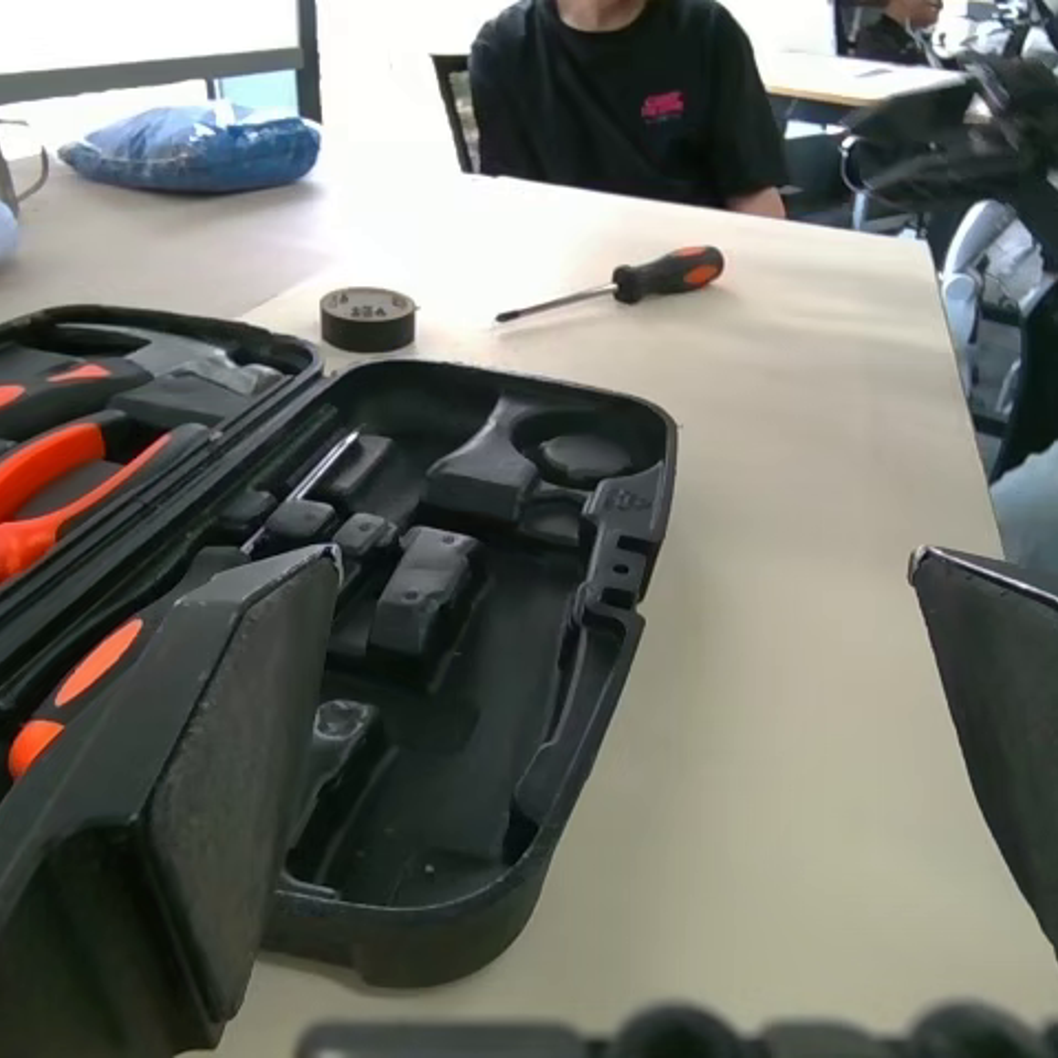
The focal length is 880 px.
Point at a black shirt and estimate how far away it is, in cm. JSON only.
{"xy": [624, 100], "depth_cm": 101.8}
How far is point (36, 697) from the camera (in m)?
0.21
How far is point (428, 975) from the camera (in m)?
0.17
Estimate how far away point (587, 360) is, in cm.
45.7
